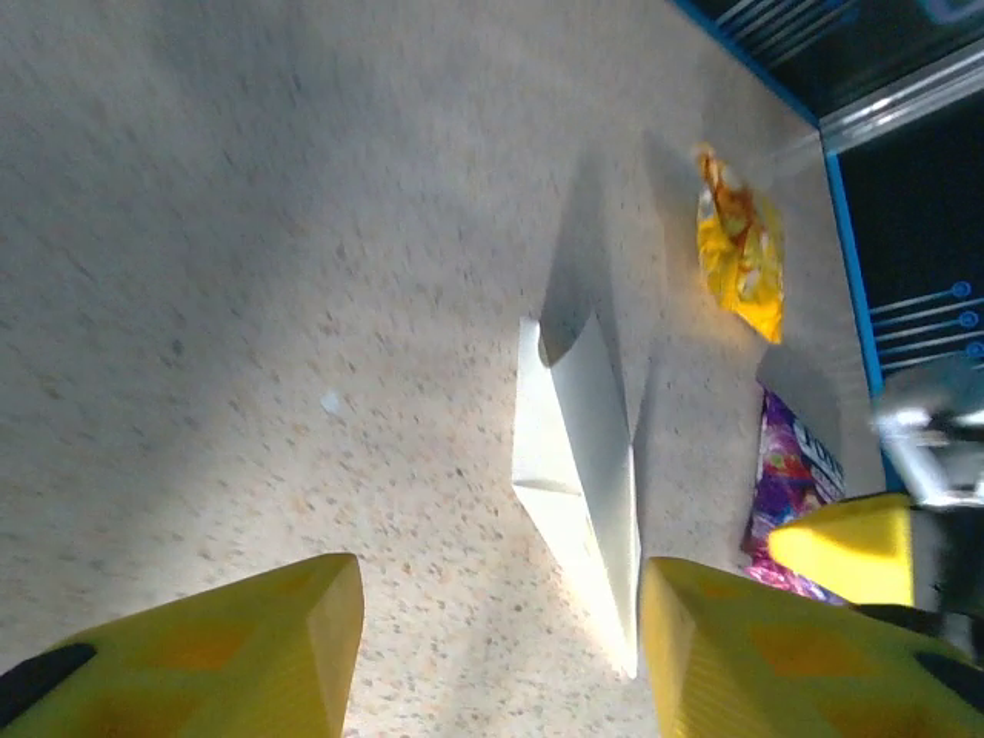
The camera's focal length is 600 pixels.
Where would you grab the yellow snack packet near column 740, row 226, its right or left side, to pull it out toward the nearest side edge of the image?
Right.
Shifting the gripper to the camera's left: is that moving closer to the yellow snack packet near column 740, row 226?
No.
